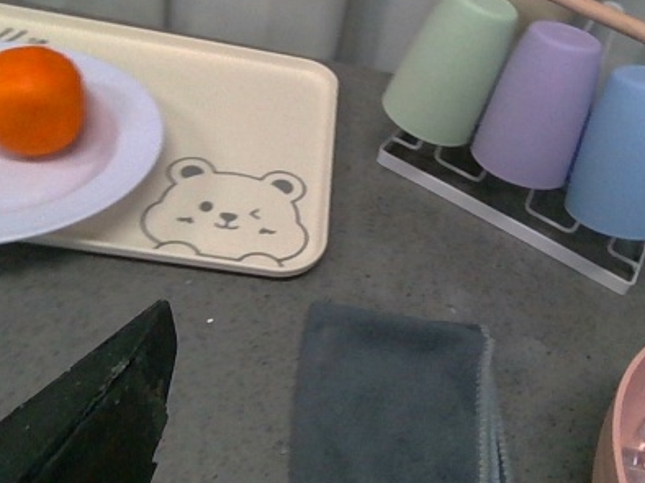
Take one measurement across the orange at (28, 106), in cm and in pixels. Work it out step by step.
Real size ≈ 7.9 cm
Endpoints: (28, 46), (28, 159)
Size in pixels = 159 − 46 = 113 px
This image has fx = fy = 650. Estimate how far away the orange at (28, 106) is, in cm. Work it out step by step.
Distance from the camera = focal length × real size ÷ size in pixels = 650 × 7.9 ÷ 113 = 45.4 cm
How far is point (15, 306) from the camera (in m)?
0.39
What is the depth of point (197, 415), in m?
0.36
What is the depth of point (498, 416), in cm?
38.8
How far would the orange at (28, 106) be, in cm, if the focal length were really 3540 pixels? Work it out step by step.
Distance from the camera = focal length × real size ÷ size in pixels = 3540 × 7.9 ÷ 113 = 247.5 cm
